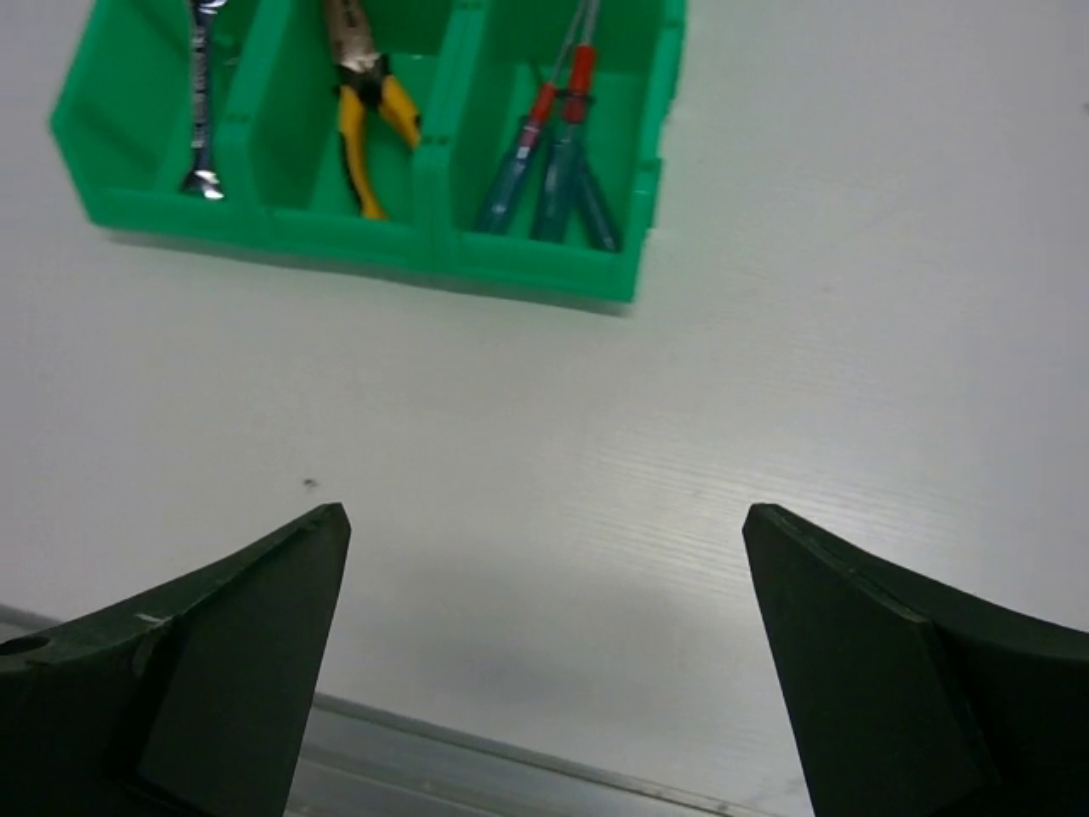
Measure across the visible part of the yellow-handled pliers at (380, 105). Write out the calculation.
Physical size ≈ 4.5 cm
Edge pixels: (338, 111), (412, 102)
Size in the image = √((412 - 338)² + (111 - 102)²) = 75 px
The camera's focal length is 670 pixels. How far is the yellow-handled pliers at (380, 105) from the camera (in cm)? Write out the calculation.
Distance = focal length · physical size / size in the image = 670 · 4.5 / 75 = 40.2 cm
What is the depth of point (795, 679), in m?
0.121
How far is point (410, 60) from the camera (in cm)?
46.3
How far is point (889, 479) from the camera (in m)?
0.377
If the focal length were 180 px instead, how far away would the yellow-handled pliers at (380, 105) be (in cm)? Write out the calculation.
Distance = focal length · physical size / size in the image = 180 · 4.5 / 75 = 10.8 cm
